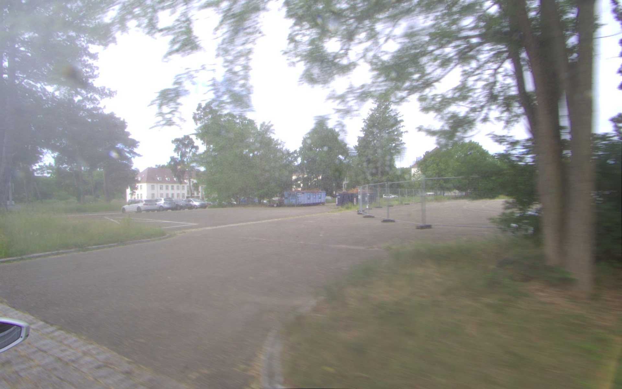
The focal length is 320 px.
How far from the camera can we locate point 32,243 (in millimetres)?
9242

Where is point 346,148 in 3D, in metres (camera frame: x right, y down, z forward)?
(0.47, -0.66, 4.19)

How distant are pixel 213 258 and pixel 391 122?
5303 mm

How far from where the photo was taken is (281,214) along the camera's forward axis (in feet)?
80.0

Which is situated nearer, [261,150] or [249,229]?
[249,229]

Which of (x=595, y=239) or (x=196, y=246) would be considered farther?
(x=196, y=246)

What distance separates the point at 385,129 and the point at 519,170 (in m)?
2.36

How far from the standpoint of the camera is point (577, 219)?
11.7 feet

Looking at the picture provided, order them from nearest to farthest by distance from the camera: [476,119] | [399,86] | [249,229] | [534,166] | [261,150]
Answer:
[399,86] → [534,166] → [476,119] → [249,229] → [261,150]

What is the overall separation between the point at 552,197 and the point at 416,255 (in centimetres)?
244

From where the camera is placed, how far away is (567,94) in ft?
11.9

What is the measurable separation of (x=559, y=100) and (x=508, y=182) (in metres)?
2.38

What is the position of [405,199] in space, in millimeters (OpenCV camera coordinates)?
(15013, -75, 50766)

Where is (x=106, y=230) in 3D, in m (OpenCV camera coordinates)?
(-7.32, 1.04, 11.35)

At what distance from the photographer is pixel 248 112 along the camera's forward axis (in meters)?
2.59

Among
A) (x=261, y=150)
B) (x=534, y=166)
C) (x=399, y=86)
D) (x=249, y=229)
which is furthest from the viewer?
(x=261, y=150)

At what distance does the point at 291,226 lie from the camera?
1526 centimetres

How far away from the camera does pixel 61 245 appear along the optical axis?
9572mm

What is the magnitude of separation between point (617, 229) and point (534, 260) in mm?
1000

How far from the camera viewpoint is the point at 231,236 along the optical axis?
1194cm

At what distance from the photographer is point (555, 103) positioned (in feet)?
13.3

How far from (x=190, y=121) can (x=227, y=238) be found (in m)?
8.21

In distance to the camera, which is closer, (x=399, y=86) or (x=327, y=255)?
(x=399, y=86)
